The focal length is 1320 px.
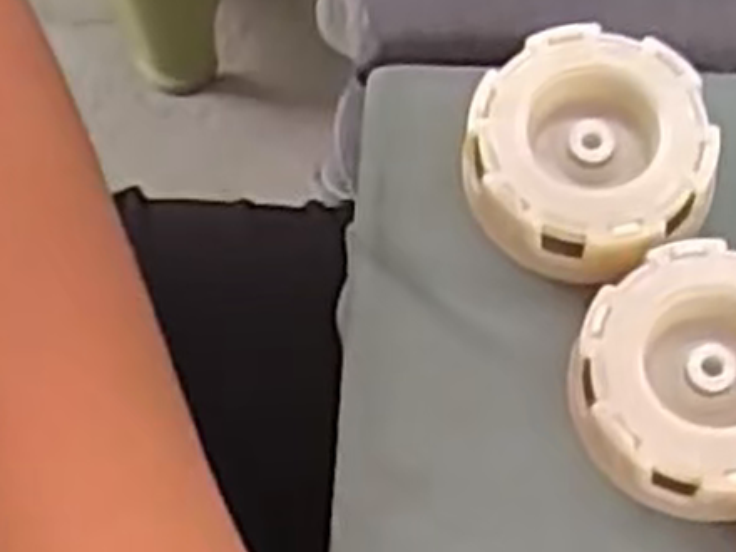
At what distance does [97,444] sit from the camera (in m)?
0.26

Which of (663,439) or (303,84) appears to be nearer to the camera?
(663,439)

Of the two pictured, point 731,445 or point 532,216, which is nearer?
point 731,445

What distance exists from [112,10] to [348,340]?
0.88 meters

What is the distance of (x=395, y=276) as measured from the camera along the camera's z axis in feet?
1.08

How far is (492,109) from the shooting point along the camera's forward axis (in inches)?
12.59

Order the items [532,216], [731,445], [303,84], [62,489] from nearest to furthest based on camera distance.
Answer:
[62,489] < [731,445] < [532,216] < [303,84]

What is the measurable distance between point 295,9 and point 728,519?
844mm

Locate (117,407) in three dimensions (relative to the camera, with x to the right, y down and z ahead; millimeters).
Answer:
(-49, 26, 267)

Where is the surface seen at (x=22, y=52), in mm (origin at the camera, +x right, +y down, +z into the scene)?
(-73, -47, 293)

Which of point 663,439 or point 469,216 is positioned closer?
point 663,439

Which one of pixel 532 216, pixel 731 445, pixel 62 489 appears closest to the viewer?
pixel 62 489

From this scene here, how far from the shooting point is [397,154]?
1.114ft

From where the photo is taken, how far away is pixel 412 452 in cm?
31.2

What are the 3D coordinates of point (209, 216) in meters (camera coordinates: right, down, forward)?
(-0.051, -0.019, 0.441)

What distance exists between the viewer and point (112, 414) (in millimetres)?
265

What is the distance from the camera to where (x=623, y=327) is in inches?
11.66

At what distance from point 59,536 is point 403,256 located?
0.381 ft

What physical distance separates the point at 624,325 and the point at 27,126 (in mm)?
136

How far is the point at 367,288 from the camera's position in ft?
1.09

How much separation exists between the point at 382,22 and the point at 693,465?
0.522ft

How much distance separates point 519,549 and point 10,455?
11.2cm

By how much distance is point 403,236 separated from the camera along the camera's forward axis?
331 millimetres
